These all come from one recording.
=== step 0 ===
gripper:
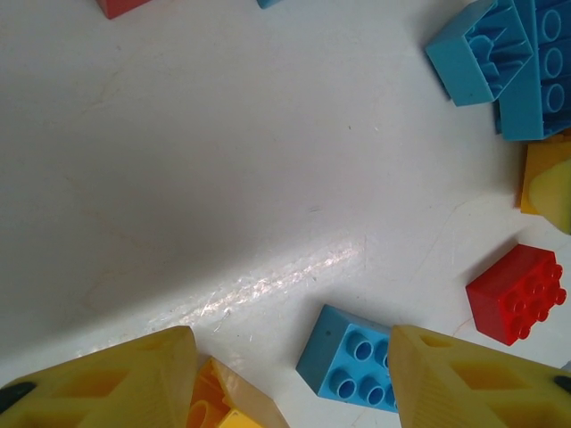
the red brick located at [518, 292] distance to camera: 18 centimetres
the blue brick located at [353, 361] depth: 14 centimetres
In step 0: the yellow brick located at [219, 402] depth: 11 centimetres
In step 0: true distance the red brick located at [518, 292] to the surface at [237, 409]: 15 centimetres
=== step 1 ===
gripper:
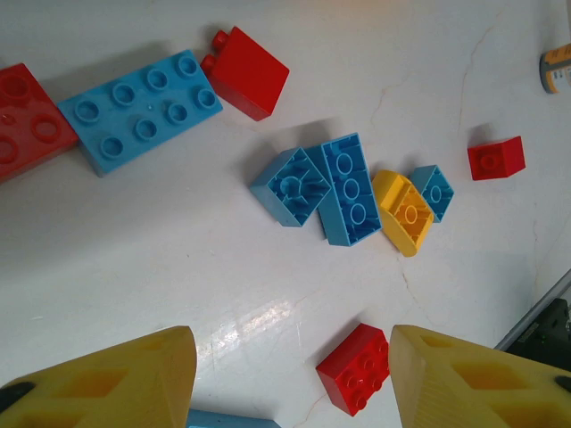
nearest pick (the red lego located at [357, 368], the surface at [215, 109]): the surface at [215, 109]
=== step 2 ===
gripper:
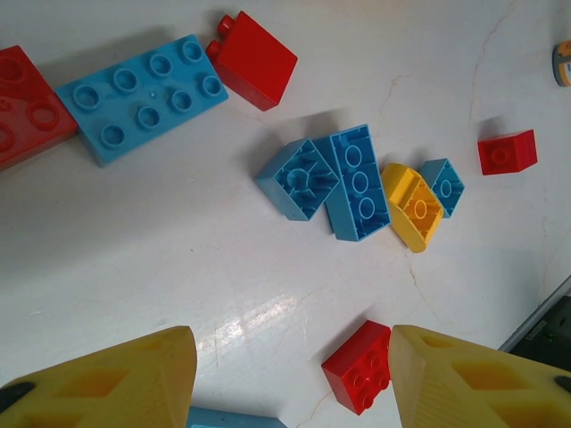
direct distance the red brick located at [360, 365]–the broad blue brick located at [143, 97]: 19 centimetres
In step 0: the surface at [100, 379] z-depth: 7 centimetres
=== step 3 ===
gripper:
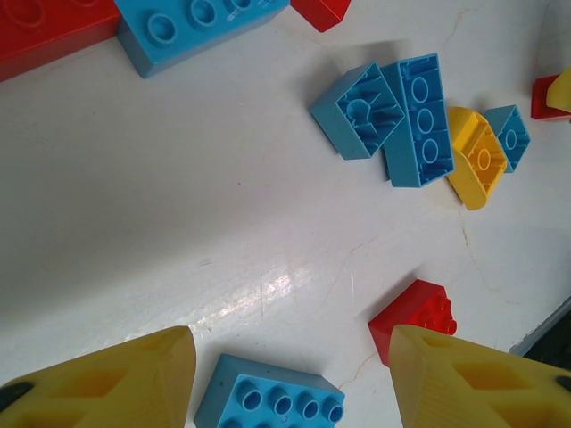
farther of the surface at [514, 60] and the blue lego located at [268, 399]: the surface at [514, 60]
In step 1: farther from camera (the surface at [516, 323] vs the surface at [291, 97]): the surface at [516, 323]
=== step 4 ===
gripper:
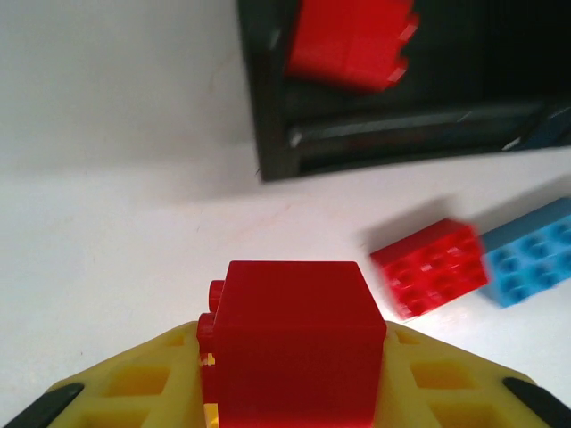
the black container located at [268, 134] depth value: 11 centimetres
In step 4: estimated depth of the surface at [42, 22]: 15 centimetres
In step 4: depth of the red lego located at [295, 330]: 7 centimetres
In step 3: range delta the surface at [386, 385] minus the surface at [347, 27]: 4 centimetres
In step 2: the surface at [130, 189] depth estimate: 16 centimetres
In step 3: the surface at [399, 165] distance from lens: 19 centimetres
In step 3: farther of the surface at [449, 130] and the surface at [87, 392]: the surface at [449, 130]
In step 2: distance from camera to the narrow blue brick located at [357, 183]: 21 centimetres
